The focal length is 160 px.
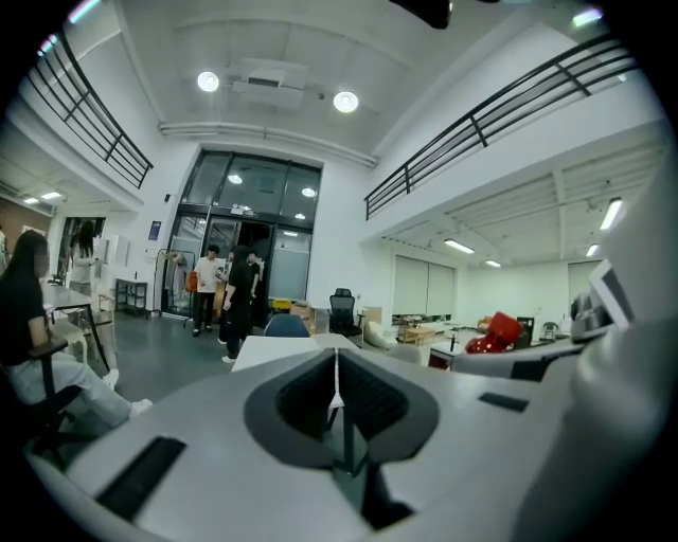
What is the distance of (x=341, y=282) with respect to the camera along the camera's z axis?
383.7cm

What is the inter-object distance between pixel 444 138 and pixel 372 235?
233.8 cm

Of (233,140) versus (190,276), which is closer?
(190,276)

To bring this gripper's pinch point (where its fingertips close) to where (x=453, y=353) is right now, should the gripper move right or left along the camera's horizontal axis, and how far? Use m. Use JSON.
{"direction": "right", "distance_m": 1.328}

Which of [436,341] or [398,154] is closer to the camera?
[398,154]

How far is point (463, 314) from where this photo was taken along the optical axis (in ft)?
17.91

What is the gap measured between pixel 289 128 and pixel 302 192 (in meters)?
1.76

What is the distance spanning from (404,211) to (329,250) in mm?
1904

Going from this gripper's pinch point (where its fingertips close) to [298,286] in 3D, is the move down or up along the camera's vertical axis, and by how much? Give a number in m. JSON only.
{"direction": "down", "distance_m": 0.297}

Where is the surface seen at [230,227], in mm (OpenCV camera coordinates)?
(-2465, -1031, 3232)

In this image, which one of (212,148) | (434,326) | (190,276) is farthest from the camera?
(434,326)

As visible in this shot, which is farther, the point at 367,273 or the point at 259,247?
the point at 367,273

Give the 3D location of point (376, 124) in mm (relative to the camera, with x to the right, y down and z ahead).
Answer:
(993, -3719, 3125)

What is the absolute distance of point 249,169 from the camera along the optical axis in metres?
3.46

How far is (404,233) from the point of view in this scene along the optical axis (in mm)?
3706

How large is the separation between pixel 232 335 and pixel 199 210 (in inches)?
123.10

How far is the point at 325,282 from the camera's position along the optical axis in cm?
370.8

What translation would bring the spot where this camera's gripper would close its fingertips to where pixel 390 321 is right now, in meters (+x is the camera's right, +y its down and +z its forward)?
(1.487, 1.351, 4.158)

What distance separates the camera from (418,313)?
15.922 ft

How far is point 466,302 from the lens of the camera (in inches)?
218.64

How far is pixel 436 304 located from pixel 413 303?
4.134 ft

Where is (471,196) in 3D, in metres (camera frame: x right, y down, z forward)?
(1.657, -0.928, 1.517)

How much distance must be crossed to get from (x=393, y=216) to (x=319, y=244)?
5.819 feet

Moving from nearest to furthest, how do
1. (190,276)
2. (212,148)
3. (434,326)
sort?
(190,276)
(212,148)
(434,326)

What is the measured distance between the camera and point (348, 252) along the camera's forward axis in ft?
12.93

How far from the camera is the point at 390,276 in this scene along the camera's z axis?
4.35 m

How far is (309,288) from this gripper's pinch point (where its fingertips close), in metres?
3.53
